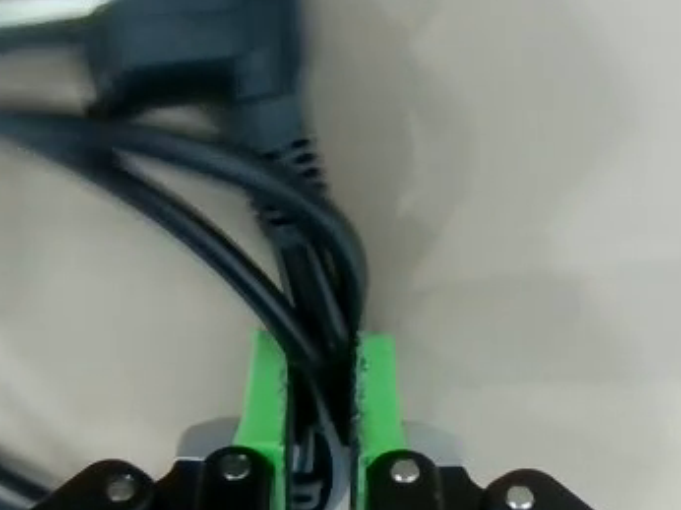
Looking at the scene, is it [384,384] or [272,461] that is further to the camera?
[384,384]

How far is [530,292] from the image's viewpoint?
15.6 centimetres

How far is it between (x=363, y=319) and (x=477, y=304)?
0.085 ft

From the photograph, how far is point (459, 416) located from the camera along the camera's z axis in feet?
0.56

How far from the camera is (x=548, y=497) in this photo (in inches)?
3.95

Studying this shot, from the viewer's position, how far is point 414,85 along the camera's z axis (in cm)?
13.7

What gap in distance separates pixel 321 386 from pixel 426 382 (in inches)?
1.21

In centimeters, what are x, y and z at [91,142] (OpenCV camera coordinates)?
(-4.9, -2.1, 13.3)

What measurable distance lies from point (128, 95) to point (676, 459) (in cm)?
16.5

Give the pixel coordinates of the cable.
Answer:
[260, 195]

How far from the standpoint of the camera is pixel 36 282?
0.16 metres

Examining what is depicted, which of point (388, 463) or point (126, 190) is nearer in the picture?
point (388, 463)

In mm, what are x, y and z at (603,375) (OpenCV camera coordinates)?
(63, 30, 165)

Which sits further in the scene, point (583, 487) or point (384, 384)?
point (583, 487)

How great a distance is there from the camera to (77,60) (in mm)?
135

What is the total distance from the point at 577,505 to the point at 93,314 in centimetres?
11.7

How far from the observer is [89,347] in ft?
0.56

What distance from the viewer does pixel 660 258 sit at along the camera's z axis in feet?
0.49
